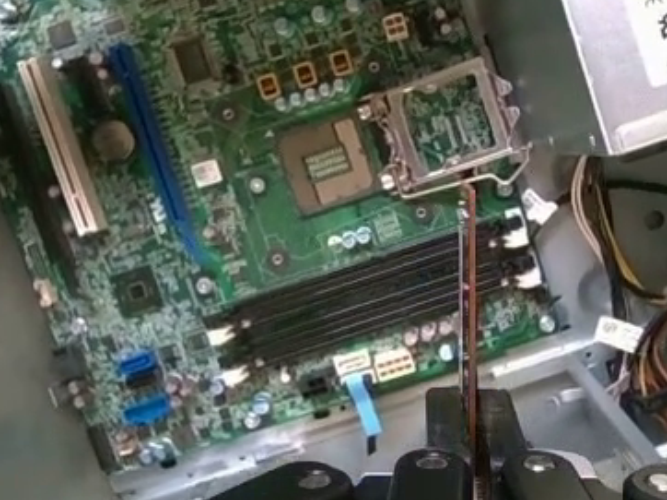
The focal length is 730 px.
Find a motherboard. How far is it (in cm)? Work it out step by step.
Position in the image: (234, 148)
Opposite edges: (22, 247), (508, 96)
Size in pixels = √((508 − 22)² + (247 − 96)²) = 509 px
Actual size ≈ 25.0 cm
Depth = focal length × actual size ÷ size in pixels = 730 × 25.0 ÷ 509 = 35.9 cm
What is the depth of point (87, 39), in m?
0.352
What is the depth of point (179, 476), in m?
0.383
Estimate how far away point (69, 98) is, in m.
0.351
